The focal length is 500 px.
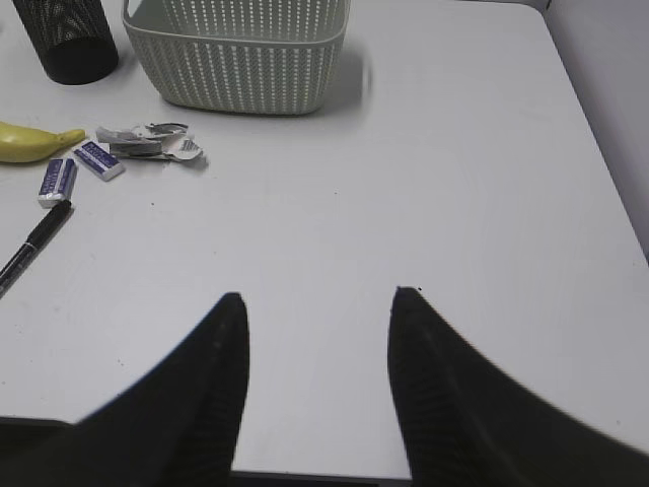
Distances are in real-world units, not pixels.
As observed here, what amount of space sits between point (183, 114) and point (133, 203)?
4.78 inches

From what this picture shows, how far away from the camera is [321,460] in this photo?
31.0 cm

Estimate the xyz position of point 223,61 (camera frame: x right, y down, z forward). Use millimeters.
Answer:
(-92, -146, 447)

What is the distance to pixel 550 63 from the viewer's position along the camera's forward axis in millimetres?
578

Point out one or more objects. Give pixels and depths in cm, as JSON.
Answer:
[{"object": "waste paper", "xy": [153, 142], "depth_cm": 45.0}]

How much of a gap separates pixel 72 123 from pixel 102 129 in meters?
0.054

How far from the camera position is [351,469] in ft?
1.009

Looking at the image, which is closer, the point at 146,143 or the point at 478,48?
the point at 146,143

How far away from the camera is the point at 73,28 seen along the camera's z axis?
0.493m

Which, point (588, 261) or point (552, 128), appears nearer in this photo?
point (588, 261)

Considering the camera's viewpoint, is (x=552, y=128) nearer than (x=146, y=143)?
No

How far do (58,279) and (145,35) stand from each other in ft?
0.718

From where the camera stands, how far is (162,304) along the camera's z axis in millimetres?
372

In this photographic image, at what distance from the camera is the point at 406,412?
105 mm

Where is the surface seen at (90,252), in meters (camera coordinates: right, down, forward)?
(-0.187, 0.022, 0.399)

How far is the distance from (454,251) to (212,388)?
1.144 ft

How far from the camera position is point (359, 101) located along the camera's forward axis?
527 millimetres

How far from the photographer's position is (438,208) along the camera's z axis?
437 mm
